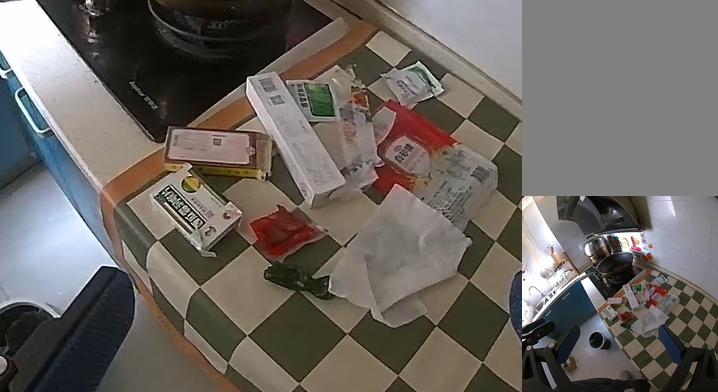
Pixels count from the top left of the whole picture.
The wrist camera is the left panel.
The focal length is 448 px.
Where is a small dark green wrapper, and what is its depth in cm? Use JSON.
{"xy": [296, 281], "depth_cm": 51.8}
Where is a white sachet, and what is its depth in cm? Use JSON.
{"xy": [414, 82], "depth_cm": 78.0}
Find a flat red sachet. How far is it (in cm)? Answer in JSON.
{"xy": [285, 230], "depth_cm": 56.5}
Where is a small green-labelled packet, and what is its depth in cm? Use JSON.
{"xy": [318, 101], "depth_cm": 71.4}
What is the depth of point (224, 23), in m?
0.67
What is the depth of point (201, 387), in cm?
103.5
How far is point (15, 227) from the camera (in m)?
1.16
